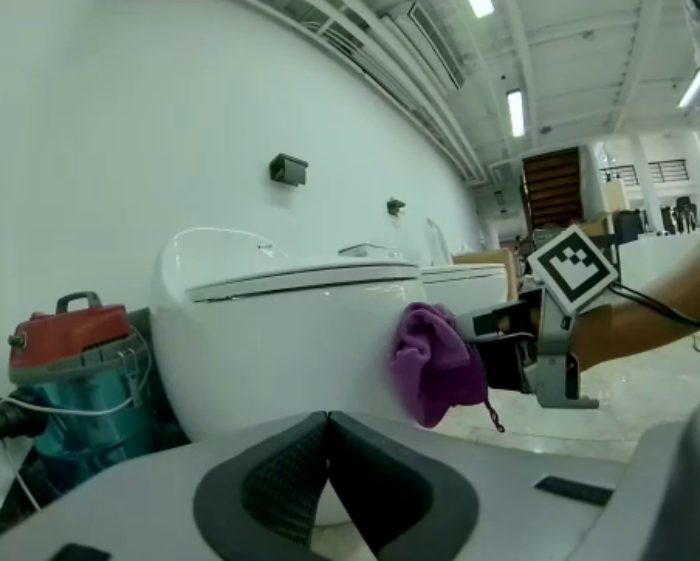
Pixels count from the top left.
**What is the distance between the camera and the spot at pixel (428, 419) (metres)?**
About 0.246 m

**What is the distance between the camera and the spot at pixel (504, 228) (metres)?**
About 6.025 m

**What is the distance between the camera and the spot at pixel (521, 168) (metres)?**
About 4.571 m

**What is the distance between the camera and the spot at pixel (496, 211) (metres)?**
About 5.973 m

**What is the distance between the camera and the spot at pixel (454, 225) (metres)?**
About 3.739 m

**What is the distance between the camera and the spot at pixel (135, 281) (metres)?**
About 0.618 m

